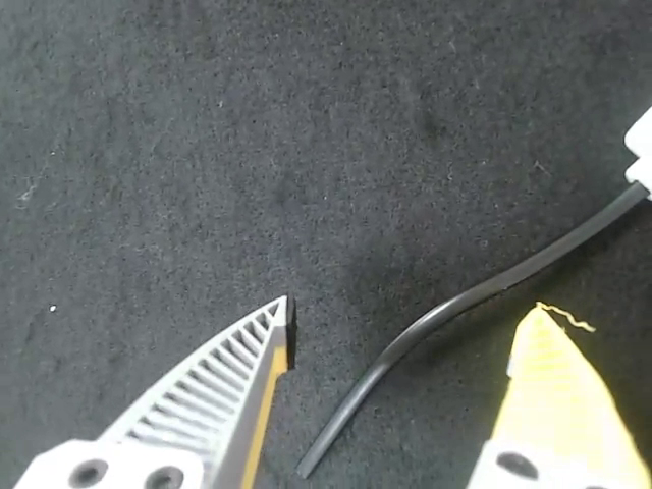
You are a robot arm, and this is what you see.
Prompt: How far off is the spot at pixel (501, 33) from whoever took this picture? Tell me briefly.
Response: The distance from the camera to the spot at pixel (501, 33) is 14.8 centimeters.

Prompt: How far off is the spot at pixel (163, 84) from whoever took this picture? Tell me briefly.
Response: The distance from the camera to the spot at pixel (163, 84) is 18.2 centimeters.

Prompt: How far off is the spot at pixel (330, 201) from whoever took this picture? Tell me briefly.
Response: The distance from the camera to the spot at pixel (330, 201) is 15.7 centimeters.

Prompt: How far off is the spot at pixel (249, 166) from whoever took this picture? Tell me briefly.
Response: The distance from the camera to the spot at pixel (249, 166) is 16.7 centimeters.

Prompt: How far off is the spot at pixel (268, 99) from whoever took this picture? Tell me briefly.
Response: The distance from the camera to the spot at pixel (268, 99) is 16.8 centimeters.

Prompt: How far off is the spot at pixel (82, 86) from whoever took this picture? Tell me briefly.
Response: The distance from the camera to the spot at pixel (82, 86) is 19.3 centimeters.

